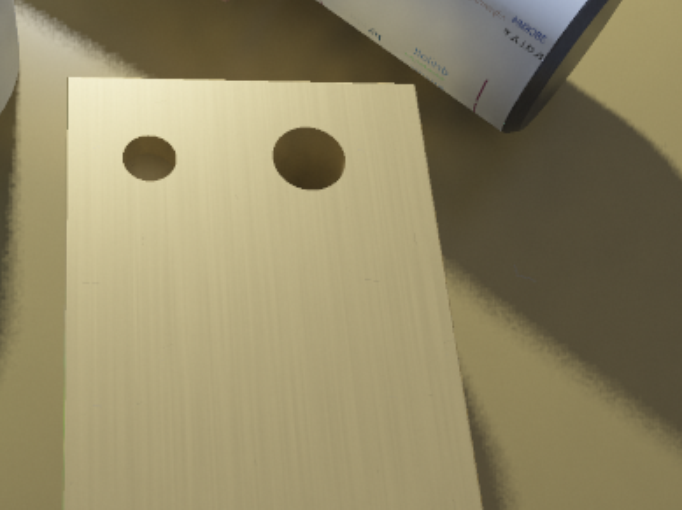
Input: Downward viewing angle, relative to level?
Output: 61°
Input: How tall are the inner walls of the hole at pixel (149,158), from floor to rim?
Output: 0.010 m
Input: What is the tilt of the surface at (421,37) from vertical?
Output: 4°
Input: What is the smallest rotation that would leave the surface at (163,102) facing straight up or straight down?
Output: 0°
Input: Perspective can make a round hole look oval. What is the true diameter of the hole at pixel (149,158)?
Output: 0.016 m
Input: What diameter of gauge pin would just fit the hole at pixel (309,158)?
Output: 0.022 m
